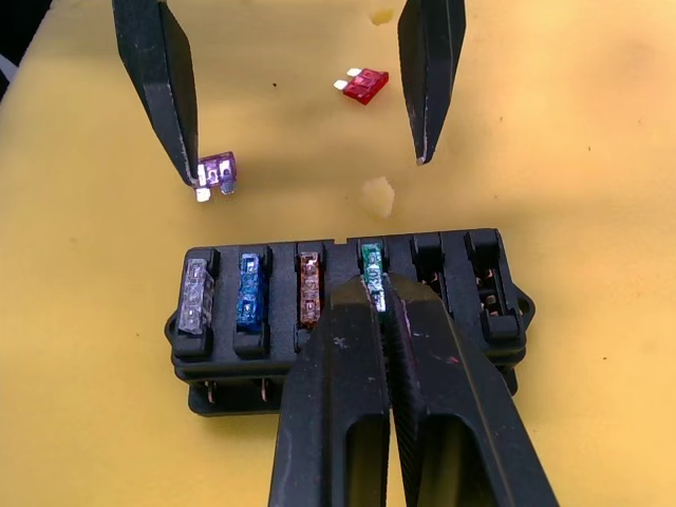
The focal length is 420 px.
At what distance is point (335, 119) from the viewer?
17.6 cm

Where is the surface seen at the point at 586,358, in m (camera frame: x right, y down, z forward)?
(0.079, 0.035, 0.127)

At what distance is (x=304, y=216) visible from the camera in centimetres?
15.5

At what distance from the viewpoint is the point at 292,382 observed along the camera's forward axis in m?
0.06

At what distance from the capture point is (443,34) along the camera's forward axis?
122 millimetres

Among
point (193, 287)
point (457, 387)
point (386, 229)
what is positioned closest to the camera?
point (457, 387)

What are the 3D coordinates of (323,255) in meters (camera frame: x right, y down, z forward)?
(-0.003, 0.002, 0.118)

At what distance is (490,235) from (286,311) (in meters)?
0.06

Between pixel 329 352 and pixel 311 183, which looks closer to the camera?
pixel 329 352

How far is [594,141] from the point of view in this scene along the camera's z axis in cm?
16.7

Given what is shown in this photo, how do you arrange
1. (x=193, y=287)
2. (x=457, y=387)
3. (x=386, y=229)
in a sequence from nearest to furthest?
(x=457, y=387) < (x=193, y=287) < (x=386, y=229)

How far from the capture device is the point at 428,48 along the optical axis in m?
0.12

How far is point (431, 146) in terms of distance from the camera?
0.13 m

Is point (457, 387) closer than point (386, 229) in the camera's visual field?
Yes

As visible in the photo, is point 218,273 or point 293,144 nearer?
point 218,273

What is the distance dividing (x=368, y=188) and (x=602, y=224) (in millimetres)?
87

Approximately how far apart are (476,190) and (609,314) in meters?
0.06

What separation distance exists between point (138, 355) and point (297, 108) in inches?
4.61

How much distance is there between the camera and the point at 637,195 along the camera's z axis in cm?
15.4

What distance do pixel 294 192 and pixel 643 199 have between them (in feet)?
0.43

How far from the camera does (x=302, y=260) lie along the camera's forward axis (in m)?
0.12

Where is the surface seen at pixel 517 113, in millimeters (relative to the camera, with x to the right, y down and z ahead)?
(78, -57, 174)

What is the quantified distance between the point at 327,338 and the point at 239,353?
44mm
